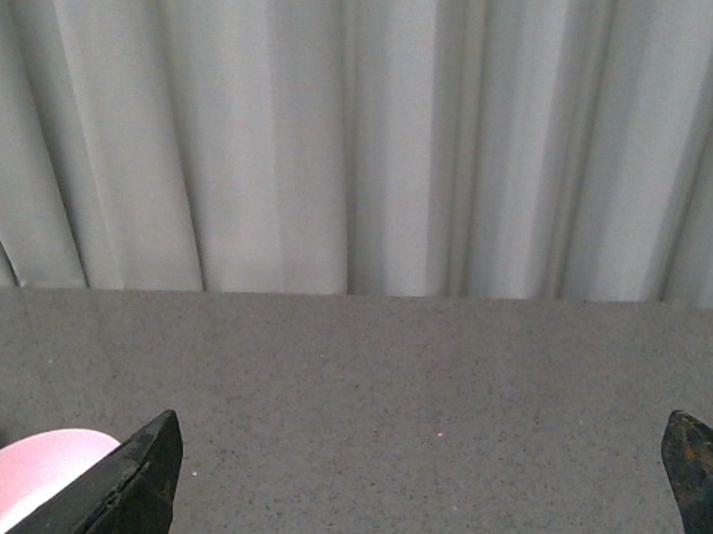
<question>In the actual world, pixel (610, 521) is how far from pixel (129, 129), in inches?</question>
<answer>The segment joining pixel (610, 521) and pixel (129, 129) has a length of 22.0 inches.</answer>
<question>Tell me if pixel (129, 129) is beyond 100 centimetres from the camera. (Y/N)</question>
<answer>N</answer>
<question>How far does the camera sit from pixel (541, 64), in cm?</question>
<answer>The camera sees pixel (541, 64) at a depth of 58.7 centimetres.</answer>
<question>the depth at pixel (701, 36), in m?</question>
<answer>From where the picture was taken, pixel (701, 36) is about 0.555 metres away.</answer>
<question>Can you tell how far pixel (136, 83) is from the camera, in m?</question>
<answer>The camera is separated from pixel (136, 83) by 0.583 metres.</answer>
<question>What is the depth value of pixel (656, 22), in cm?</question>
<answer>The z-distance from the camera to pixel (656, 22) is 57.5 centimetres.</answer>
